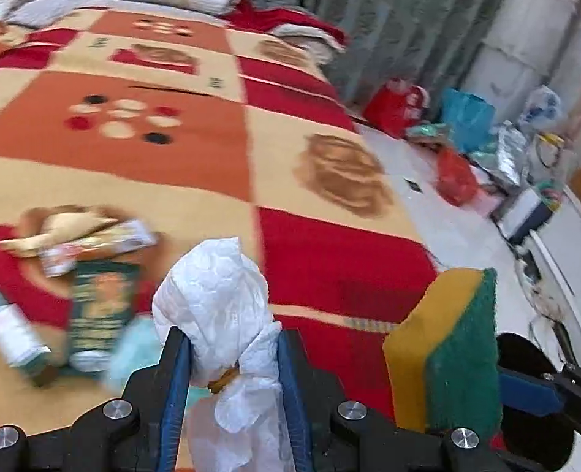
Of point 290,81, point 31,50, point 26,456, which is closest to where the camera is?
point 26,456

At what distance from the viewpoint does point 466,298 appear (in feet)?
0.438

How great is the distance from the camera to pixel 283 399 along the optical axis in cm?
10.3

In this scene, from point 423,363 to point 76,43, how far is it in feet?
2.536

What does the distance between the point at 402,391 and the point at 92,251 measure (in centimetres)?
23.8

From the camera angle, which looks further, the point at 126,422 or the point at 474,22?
the point at 474,22

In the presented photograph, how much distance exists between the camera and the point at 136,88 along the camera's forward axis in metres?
0.503

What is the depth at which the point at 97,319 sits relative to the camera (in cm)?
22.5

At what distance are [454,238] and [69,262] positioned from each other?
1.628 metres

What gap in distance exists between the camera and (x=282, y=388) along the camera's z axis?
10.2cm

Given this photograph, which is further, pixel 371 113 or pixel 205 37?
pixel 371 113

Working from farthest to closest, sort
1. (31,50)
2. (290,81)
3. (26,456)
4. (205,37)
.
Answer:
1. (205,37)
2. (290,81)
3. (31,50)
4. (26,456)

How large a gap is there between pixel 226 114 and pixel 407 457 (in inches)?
20.51

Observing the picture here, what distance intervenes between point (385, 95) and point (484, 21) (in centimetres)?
92.6

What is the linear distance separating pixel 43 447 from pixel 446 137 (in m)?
2.283

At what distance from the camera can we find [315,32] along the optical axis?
1237mm

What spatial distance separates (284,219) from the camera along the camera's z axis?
390mm

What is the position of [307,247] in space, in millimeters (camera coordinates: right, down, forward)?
(17, 11, 373)

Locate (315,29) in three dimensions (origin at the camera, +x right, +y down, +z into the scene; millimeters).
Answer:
(116, -752, 1240)

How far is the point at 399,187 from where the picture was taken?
171.5cm

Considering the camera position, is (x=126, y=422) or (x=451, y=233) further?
(x=451, y=233)

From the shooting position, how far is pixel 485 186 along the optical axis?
1.895 meters

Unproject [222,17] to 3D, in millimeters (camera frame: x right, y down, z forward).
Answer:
(-250, -905, 1357)
